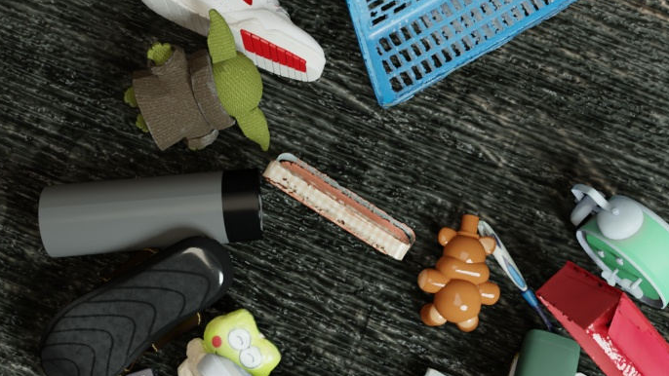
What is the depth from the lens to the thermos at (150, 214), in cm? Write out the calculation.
Edges: (39, 222), (262, 204)
Actual size across the line of sight ~ 25.2 cm
Size in the image = sqrt((262 - 39)**2 + (222 - 204)**2) = 224 px
Focal length ~ 890 px
Depth = focal length * actual size / size in the image = 890 * 25.2 / 224 = 100.1 cm
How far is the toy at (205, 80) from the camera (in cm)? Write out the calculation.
Edges: (123, 95), (262, 94)
Actual size across the line of sight ~ 15.7 cm
Size in the image = sqrt((262 - 123)**2 + (95 - 94)**2) = 139 px
Depth = focal length * actual size / size in the image = 890 * 15.7 / 139 = 100.5 cm
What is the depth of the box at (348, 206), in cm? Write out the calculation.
Edges: (269, 162), (409, 248)
Actual size across the line of sight ~ 18.6 cm
Size in the image = sqrt((409 - 269)**2 + (248 - 162)**2) = 164 px
Depth = focal length * actual size / size in the image = 890 * 18.6 / 164 = 100.9 cm
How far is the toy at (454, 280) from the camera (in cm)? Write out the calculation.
Edges: (465, 214), (465, 332)
Actual size across the line of sight ~ 13.5 cm
Size in the image = 332 - 214 = 118 px
Depth = focal length * actual size / size in the image = 890 * 13.5 / 118 = 101.8 cm
